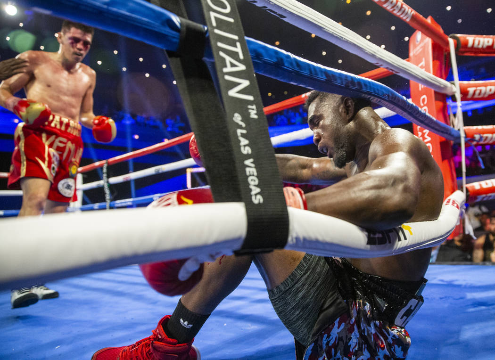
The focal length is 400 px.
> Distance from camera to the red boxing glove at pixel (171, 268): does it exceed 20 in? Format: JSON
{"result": true}
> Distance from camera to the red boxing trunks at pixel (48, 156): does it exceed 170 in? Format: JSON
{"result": false}
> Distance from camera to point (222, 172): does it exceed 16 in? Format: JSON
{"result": true}
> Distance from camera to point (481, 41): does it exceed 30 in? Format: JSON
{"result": true}
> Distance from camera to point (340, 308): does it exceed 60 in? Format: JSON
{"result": false}
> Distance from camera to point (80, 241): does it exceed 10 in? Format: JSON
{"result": true}
